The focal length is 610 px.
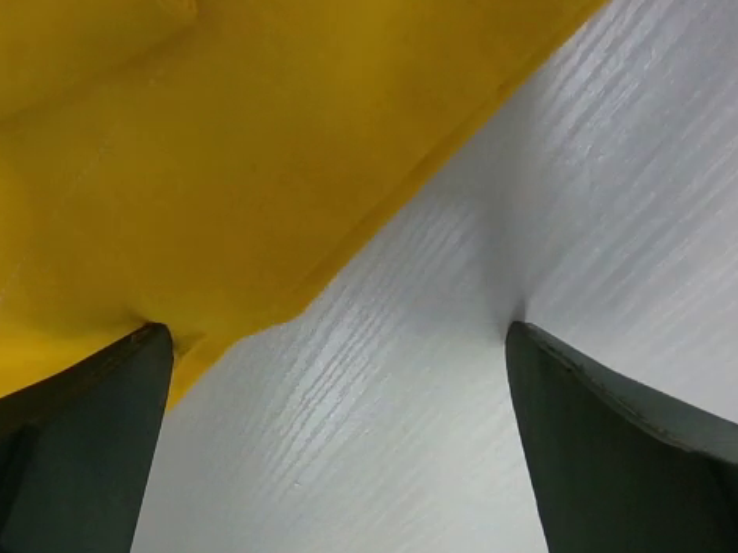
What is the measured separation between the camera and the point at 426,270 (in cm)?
13.5

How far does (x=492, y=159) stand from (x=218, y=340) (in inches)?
3.01

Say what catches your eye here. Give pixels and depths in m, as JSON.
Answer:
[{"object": "yellow cloth mat", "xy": [215, 119], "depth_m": 0.110}]

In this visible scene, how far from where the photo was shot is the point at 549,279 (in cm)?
13.8

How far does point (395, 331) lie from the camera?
0.149 metres

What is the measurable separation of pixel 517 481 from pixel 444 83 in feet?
0.444

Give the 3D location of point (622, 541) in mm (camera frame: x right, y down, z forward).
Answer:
(36, 38, 91)

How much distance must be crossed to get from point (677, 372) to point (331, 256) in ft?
0.314

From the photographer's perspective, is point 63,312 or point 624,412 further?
point 63,312

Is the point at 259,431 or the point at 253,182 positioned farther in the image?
the point at 259,431

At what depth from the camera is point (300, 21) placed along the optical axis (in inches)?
3.88

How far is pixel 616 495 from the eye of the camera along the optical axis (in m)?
0.093

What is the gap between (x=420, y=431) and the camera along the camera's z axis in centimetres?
17.6

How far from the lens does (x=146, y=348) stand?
0.127 m

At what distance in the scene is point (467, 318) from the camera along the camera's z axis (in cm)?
14.6

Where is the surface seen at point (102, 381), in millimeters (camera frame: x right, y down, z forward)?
(-47, 18, 105)

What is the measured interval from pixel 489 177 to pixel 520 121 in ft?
0.042

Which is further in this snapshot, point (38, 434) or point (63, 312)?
point (63, 312)
